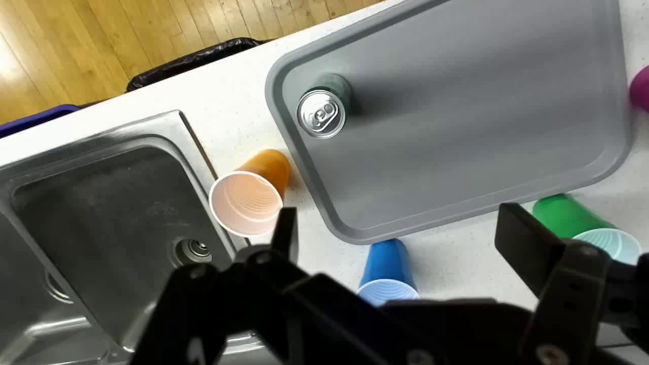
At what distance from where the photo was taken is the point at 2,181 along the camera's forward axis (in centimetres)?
62.3

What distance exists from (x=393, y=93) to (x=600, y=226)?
11.13 inches

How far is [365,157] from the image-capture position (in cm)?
52.7

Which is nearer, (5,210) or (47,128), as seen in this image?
(47,128)

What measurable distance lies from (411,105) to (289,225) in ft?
1.266

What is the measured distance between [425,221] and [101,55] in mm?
1421

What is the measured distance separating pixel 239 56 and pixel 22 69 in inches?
58.77

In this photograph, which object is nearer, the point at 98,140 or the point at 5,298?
the point at 98,140

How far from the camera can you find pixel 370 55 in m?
0.466

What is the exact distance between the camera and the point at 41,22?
1.372 m

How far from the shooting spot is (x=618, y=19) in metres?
0.406

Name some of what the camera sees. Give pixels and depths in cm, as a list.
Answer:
- gray tray [482,131]: 49.0 cm
- blue cup [388,268]: 50.0 cm
- soda can [325,108]: 39.6 cm

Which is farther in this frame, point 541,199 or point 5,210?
point 5,210

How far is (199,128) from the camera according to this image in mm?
542

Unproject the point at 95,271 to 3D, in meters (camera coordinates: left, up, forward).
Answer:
(0.497, -0.199, 0.789)

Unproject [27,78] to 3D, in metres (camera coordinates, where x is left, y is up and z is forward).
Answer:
(1.204, 0.398, 1.482)

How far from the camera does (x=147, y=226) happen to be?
804 millimetres

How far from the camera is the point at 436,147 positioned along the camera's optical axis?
1.662 feet
